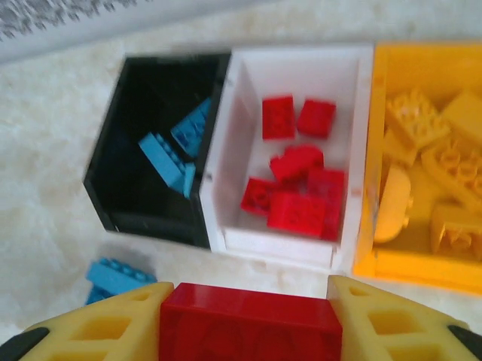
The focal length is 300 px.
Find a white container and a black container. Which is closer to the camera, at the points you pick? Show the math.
White container: at (332, 71), depth ≈ 25.9 cm
Black container: at (158, 90), depth ≈ 34.5 cm
Depths: 25.9 < 34.5
Closer: white container
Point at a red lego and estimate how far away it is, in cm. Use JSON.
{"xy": [209, 323], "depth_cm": 7.1}
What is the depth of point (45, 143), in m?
0.42
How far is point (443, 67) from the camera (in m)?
0.23
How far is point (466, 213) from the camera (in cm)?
23.4
